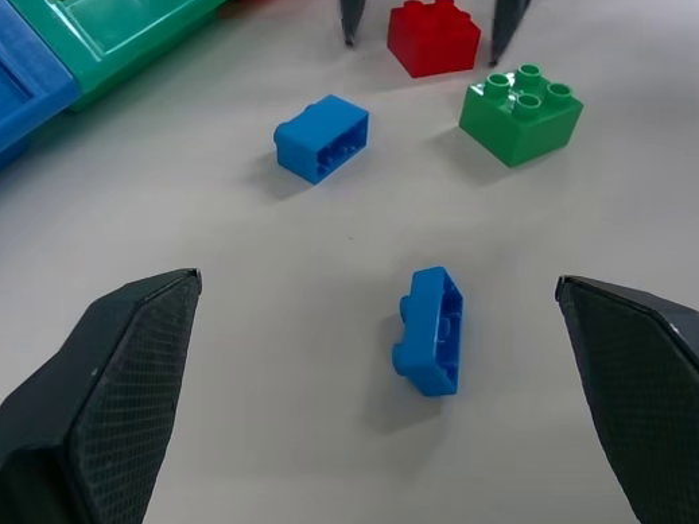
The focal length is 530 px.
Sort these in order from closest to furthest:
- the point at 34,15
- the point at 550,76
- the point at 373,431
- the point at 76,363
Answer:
the point at 76,363 < the point at 373,431 < the point at 34,15 < the point at 550,76

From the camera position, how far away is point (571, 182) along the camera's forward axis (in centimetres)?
18.9

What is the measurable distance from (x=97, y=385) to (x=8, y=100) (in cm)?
14.4

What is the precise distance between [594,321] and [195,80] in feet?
0.66

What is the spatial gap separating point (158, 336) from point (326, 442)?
0.197 ft

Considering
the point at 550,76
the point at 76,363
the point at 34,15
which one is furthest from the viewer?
the point at 550,76

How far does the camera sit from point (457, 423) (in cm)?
12.8

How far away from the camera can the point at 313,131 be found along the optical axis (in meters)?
0.19

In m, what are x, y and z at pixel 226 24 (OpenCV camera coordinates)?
(-0.062, -0.119, 0.264)

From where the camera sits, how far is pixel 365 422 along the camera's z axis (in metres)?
0.13

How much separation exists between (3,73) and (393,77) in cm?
14.9

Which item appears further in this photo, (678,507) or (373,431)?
(373,431)

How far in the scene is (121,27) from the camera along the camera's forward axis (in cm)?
19.5

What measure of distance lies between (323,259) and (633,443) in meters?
0.10

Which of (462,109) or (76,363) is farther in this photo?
(462,109)

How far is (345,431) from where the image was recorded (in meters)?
0.13

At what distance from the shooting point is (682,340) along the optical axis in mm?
70

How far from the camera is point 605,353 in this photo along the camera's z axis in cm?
8.6

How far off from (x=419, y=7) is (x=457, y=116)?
60mm

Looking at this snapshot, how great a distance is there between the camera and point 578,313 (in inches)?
3.75

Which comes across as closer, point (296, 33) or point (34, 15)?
point (34, 15)

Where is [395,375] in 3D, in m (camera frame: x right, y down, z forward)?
(0.012, 0.029, 0.137)

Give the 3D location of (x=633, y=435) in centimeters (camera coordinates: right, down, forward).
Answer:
(4.1, 2.5, 7.7)
